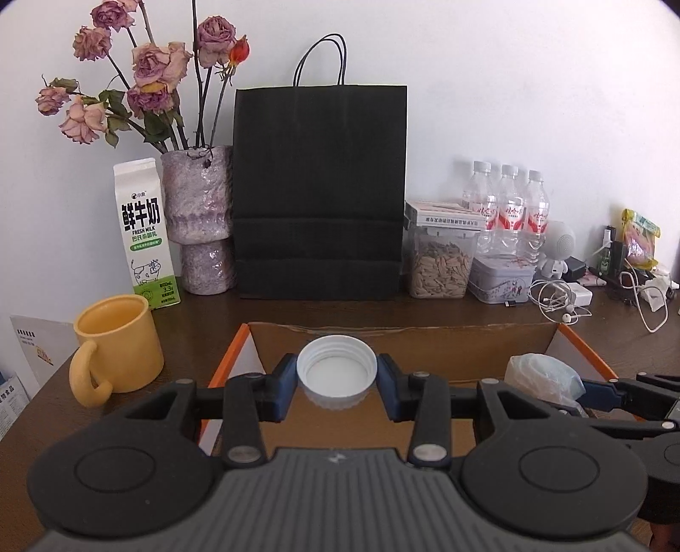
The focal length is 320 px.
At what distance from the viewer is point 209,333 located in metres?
0.39

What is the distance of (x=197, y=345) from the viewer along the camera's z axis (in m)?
0.36

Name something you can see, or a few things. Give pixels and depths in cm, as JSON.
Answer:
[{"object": "white plastic cap", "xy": [335, 369], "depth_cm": 13.9}, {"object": "matt black paper bag", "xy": [318, 192], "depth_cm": 44.0}, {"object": "milk carton", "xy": [146, 232], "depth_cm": 40.1}, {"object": "smooth yellow mug", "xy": [117, 344], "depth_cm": 25.0}]

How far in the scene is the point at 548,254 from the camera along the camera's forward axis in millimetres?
543

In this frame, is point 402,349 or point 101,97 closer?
point 402,349

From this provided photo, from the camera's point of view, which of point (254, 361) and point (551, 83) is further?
point (551, 83)

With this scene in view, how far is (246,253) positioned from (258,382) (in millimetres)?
391

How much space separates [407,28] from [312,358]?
23.05 inches

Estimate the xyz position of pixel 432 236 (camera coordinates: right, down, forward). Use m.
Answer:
(0.138, -0.069, 0.446)

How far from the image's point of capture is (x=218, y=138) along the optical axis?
486 mm

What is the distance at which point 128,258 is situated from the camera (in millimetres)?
393

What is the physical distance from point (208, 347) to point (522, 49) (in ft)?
2.51

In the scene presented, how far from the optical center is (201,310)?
1.476ft

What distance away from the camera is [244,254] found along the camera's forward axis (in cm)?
47.1

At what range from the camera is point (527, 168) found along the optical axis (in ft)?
1.72

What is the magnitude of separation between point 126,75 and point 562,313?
92.6 centimetres

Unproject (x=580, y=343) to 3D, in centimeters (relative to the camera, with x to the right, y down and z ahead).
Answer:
(23.5, 5.8, 23.9)

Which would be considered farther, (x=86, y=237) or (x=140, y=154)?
(x=86, y=237)
